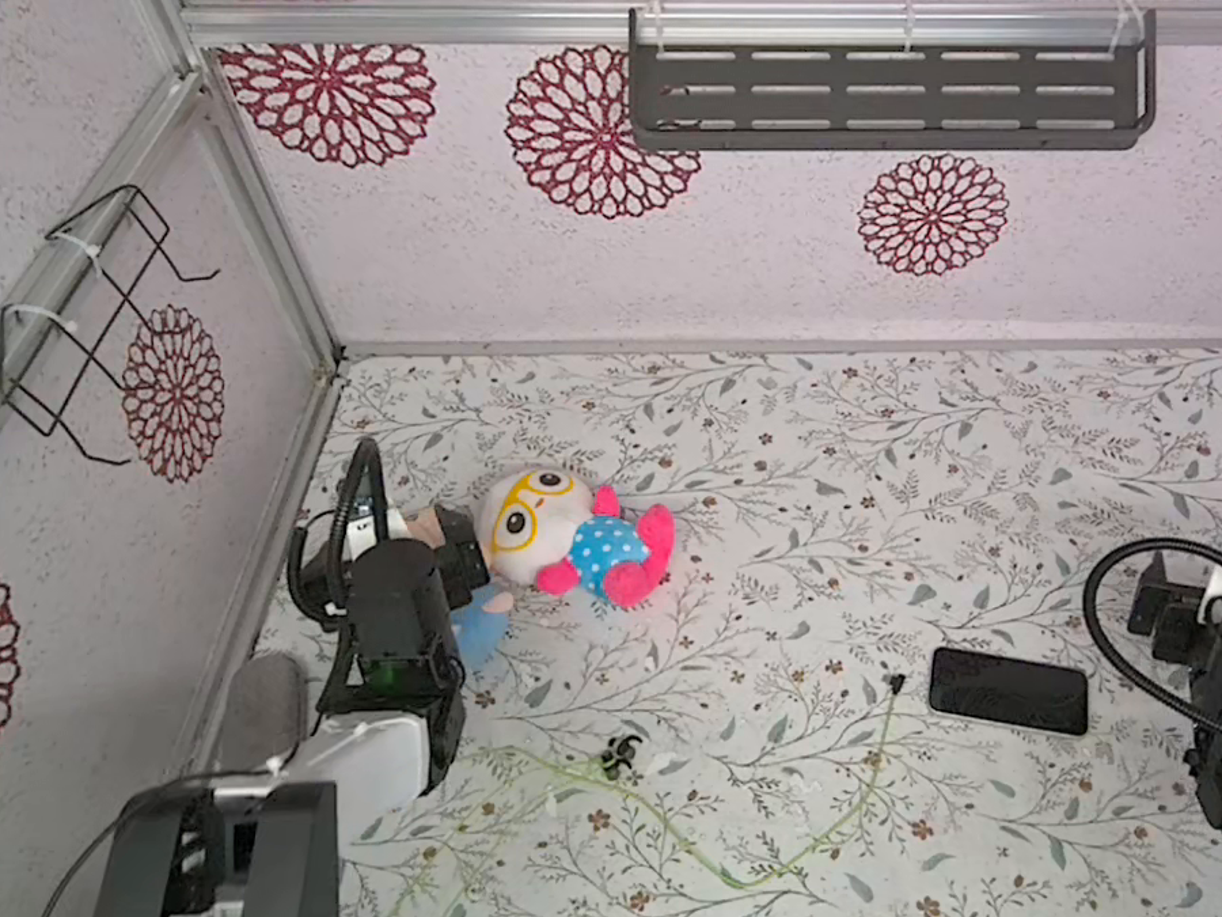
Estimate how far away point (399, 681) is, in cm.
70.9
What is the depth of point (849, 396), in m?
1.20
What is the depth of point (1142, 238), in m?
1.17
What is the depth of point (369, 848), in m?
0.86
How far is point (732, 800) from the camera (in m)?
0.89
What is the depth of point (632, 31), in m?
0.92
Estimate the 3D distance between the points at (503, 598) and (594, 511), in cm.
12.4
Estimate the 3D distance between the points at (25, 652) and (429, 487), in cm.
40.4
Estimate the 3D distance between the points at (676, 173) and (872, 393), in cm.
33.9
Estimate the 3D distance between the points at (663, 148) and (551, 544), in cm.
43.6
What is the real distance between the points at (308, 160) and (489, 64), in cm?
23.5
